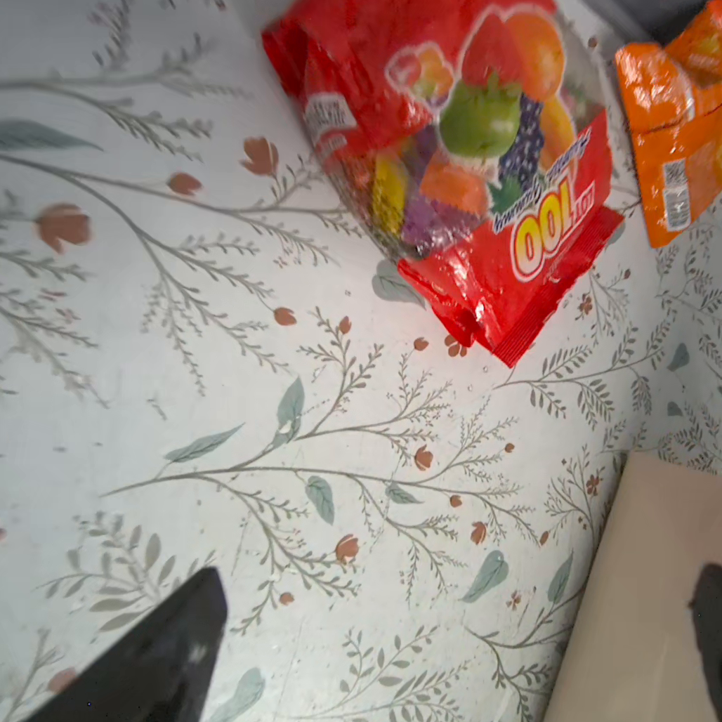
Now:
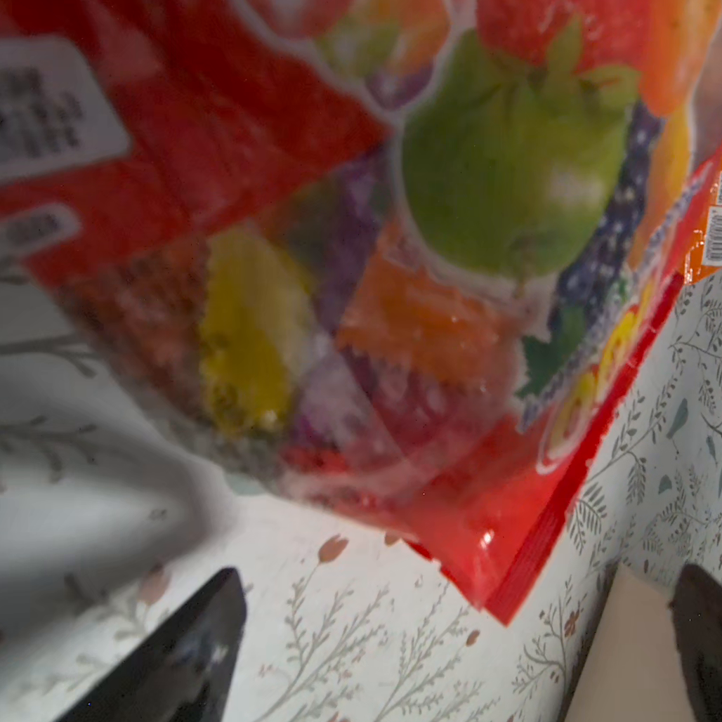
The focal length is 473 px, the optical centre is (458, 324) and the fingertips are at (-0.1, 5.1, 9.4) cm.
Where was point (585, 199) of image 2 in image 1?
[506, 129]
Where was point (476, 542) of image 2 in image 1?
[484, 297]
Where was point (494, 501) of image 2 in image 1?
[489, 273]
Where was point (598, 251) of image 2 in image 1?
[518, 153]
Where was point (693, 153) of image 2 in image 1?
[573, 121]
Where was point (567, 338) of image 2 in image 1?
[512, 191]
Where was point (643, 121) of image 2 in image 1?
[528, 101]
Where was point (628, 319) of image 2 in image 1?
[554, 201]
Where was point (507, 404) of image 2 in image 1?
[486, 214]
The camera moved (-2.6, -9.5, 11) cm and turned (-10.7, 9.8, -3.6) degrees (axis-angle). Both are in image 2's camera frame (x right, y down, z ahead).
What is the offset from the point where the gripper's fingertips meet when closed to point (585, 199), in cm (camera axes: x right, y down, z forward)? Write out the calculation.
Same point in image 1: (506, 129)
Lens distortion: small, but non-square pixels can throw off triangulation
Depth ≈ 7.5 cm
Right of the camera ≈ 2.0 cm
Down from the camera ≈ -1.8 cm
Offset = (right, down, depth) − fingertips = (2.0, -1.8, 7.5) − (-0.1, 5.1, 9.4) = (2.1, -6.9, -1.9) cm
If I closed now, would that point be between the fingertips? no
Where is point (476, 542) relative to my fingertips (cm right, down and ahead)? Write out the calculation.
Same point in image 1: (484, 297)
Lens distortion: small
Corrected for the turn = (484, 297) rotated by (10.7, -9.8, 3.6) degrees = (407, 205)
Disparity in y = 205 − 542 = -337 px
Pixels from centre = 205 − 324 = -119 px
Depth = (focal length × move down − pixels from centre × move ahead) ÷ disparity = (473 × (-9.5) − (-119) × 11) ÷ (-337) = (-4493.5 − (-1309)) ÷ (-337) = -3184.5 ÷ (-337) = 9.4 cm
Right of the camera ≈ 0.4 cm
Down from the camera ≈ 4.1 cm
Offset = (right, down, depth) − fingertips = (0.4, 4.1, 9.4) − (-0.1, 5.1, 9.4) = (0.5, -1.0, 0.0) cm
If I closed now, would that point be between the fingertips? yes
